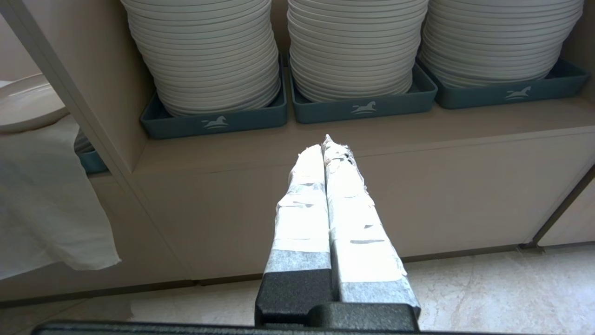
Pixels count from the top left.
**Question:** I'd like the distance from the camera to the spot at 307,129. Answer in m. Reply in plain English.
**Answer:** The spot at 307,129 sits 0.526 meters from the camera.

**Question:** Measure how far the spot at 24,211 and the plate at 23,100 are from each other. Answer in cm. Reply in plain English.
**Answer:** The 3D distance between the spot at 24,211 and the plate at 23,100 comes to 19.9 centimeters.

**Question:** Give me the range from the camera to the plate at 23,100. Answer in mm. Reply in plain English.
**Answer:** In camera coordinates, the plate at 23,100 has a depth of 523 millimeters.

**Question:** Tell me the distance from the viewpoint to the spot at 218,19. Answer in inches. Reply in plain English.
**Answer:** The distance between the lens and the spot at 218,19 is 16.8 inches.

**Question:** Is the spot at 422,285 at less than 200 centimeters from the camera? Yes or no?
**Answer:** yes

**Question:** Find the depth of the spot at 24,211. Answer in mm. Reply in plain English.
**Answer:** The range from the camera to the spot at 24,211 is 486 millimeters.

